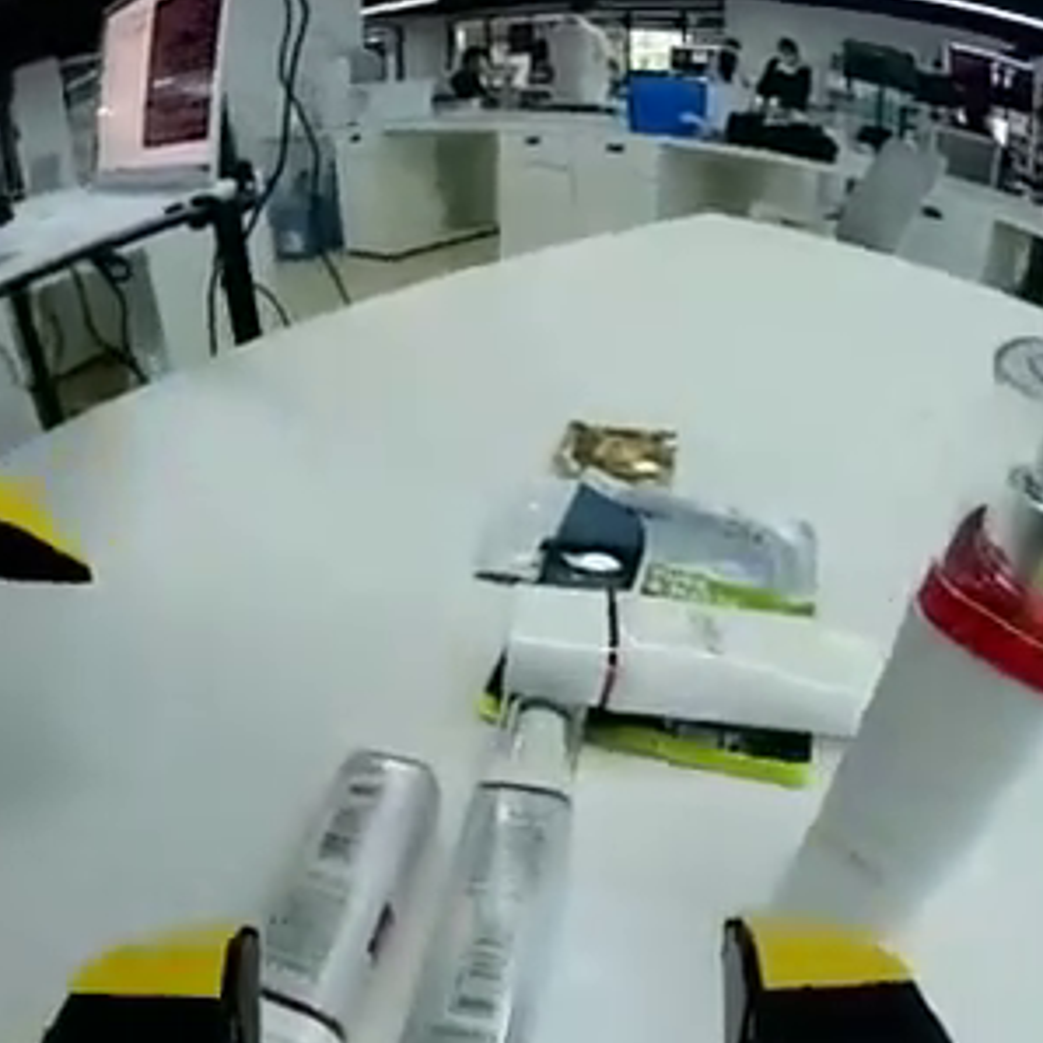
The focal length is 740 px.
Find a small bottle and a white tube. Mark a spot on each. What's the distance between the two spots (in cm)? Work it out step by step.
Small bottle: pixel (467, 1041), depth ≈ 14.8 cm
White tube: pixel (684, 663), depth ≈ 23.5 cm
Gap in the image plane ≈ 10.6 cm
Depth gap = 23.5 − 14.8 = 8.7 cm
Straight-line distance = √(gap in the image plane² + depth gap²) = √(10.6² + 8.7²) = 13.7 cm
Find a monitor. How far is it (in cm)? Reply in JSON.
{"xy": [162, 33], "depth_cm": 51.8}
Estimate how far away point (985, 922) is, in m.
0.181
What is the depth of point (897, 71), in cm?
370.0
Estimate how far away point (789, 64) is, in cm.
402.9
